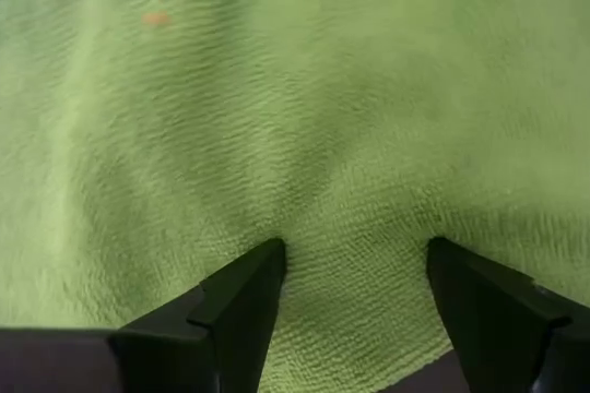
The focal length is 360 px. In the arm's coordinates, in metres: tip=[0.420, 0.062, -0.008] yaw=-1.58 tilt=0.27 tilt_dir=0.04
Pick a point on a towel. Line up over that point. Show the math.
Towel: pixel (197, 127)
Going straight down, the gripper lands at: (355, 261)
Offset right in the image ≈ -0.048 m
Offset up in the image ≈ 0.042 m
Image right, in the arm's axes = (cos(yaw), sin(yaw)) = (cos(-1.58), sin(-1.58)) = (-0.009, -1.000)
Image up, in the arm's axes = (-sin(yaw), cos(yaw)) = (1.000, -0.009)
Move = offset right * image right + offset up * image up = -0.048 * (-0.009, -1.000) + 0.042 * (1.000, -0.009) = (0.042, 0.048) m
Target = tip + move = (0.420, 0.062) + (0.042, 0.048) = (0.462, 0.110) m
Length of the move = sqrt(0.042^2 + 0.048^2) = 0.064 m
Lined up already (within 0.02 m)? 0.064 >= 0.02, so no
